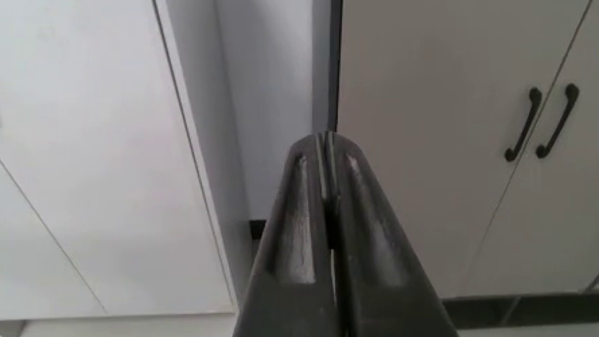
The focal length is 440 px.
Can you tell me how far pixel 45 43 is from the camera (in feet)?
1.67

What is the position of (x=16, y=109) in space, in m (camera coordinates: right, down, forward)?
(-0.378, -0.079, 0.584)

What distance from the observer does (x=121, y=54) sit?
0.52m

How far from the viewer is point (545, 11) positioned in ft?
1.73

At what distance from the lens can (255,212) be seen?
1197 millimetres

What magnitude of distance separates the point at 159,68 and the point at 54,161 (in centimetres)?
26.3

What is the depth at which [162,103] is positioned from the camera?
0.58m

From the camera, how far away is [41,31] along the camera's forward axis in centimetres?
49.5

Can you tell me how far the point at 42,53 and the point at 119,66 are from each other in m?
0.09

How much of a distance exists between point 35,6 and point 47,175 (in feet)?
1.02

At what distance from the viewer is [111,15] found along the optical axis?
0.48m

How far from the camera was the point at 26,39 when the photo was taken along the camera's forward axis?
503 mm

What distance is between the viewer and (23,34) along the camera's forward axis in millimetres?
498

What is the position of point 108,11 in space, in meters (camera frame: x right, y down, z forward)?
(-0.209, -0.171, 0.478)

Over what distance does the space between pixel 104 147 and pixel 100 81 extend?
0.13 metres

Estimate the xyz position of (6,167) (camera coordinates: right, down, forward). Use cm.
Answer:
(-45.4, -0.1, 67.3)
